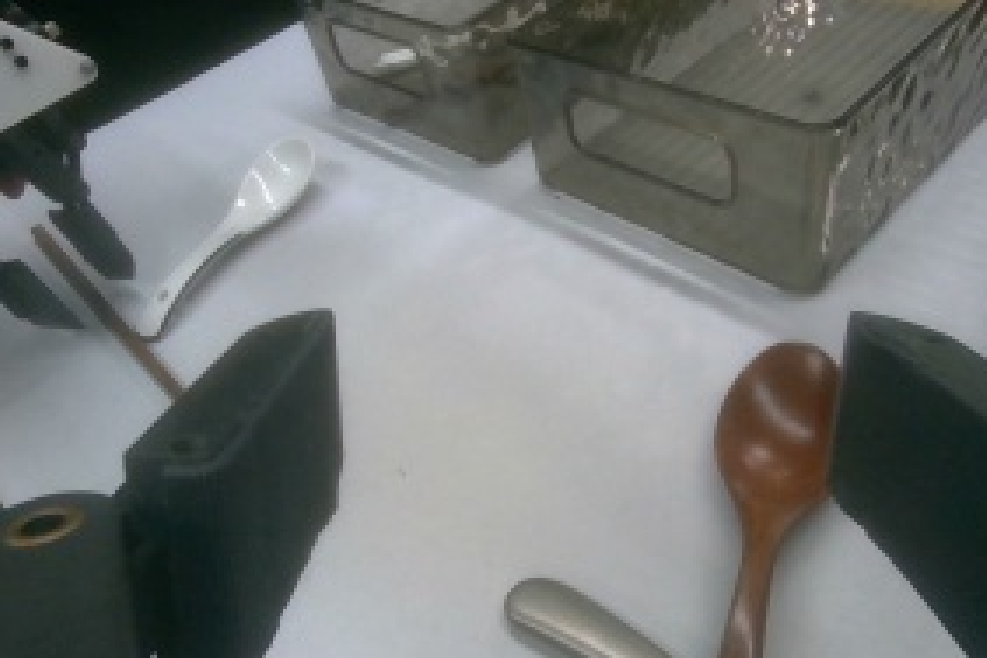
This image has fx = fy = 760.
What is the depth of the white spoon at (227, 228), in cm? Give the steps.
Actual span ≈ 12.6 cm
Endpoints: (137, 319), (310, 146)
Apparent span = √((310 - 137)² + (319 - 146)²) = 245 px
Distance from the camera = focal length × actual span / apparent span = 760 × 12.6 / 245 = 39.1 cm
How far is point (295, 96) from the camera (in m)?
0.50
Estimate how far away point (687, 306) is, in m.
0.30
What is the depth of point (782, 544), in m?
0.23
